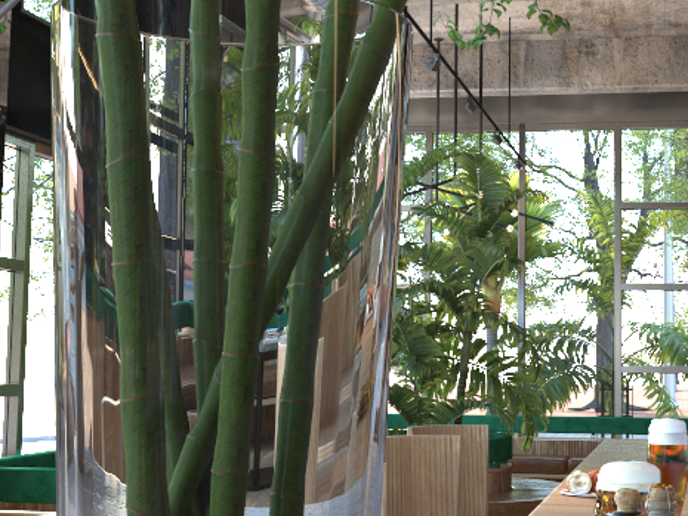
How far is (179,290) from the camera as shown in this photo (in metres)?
0.65

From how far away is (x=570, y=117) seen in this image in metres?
13.1

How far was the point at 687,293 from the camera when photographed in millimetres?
12756

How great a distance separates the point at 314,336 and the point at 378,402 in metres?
0.06

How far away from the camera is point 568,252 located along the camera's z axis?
42.9 ft

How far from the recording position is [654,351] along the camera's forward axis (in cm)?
1279

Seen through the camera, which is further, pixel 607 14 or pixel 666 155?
pixel 666 155

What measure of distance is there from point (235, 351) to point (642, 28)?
11.8m

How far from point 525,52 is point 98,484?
39.8ft

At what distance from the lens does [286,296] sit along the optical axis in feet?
2.15

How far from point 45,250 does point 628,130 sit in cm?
693

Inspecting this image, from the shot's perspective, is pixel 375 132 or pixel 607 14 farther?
pixel 607 14

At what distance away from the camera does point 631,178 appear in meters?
13.0

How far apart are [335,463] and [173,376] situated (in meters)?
0.09

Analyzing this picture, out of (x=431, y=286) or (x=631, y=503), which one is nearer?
(x=631, y=503)

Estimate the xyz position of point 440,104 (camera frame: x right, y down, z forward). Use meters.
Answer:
(0.99, -1.58, 13.43)

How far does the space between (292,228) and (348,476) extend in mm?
132

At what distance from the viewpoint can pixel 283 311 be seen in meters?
0.65

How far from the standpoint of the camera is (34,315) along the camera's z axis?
7899 millimetres

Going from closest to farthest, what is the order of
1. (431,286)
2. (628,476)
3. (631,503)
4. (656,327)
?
(631,503), (628,476), (431,286), (656,327)

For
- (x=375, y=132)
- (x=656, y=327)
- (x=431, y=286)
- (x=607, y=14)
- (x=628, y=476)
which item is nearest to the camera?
(x=375, y=132)

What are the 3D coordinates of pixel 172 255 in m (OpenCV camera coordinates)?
(-0.08, 0.00, 0.65)

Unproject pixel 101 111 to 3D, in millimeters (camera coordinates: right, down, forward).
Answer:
(-121, -74, 670)
